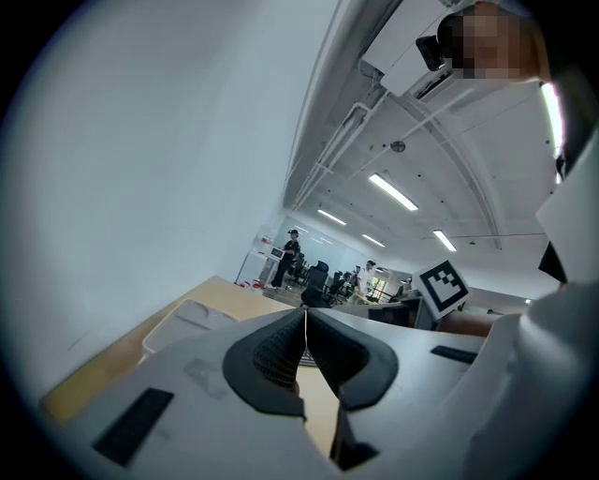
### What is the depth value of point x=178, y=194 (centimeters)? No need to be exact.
28

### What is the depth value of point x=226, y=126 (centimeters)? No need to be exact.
32

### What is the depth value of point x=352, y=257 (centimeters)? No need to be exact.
493

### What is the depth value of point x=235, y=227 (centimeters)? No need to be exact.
89

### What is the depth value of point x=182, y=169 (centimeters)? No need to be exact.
25

